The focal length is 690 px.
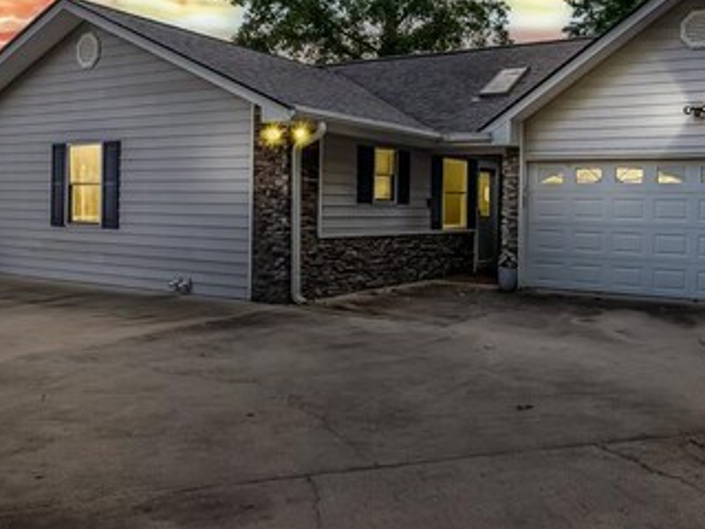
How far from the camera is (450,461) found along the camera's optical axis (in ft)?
14.2

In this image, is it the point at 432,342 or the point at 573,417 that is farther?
the point at 432,342

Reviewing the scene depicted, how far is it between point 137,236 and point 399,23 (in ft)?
63.3

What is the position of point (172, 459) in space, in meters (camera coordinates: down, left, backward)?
(1.18, 1.05, -4.56)

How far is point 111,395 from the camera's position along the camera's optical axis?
239 inches

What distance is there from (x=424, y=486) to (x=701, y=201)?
27.8 feet

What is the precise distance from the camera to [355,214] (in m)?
12.0

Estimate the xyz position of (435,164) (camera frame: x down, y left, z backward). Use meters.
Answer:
(-2.04, -1.70, -13.72)

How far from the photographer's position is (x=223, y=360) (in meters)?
7.30

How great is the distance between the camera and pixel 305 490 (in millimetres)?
3983

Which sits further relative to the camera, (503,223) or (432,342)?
(503,223)

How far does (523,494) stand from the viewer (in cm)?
377

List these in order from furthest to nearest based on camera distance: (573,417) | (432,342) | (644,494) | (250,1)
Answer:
1. (250,1)
2. (432,342)
3. (573,417)
4. (644,494)

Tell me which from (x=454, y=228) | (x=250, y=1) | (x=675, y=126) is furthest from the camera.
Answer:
(x=250, y=1)

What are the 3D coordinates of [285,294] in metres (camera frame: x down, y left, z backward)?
(0.43, 0.96, -10.90)

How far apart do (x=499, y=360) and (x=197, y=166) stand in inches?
261

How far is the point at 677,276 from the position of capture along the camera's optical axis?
10610mm

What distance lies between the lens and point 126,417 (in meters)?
5.45

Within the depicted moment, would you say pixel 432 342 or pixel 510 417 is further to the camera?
pixel 432 342

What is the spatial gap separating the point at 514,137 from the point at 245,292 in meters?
5.24

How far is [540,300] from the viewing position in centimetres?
1113

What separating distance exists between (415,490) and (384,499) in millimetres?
200

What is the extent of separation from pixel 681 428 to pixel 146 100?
1030cm
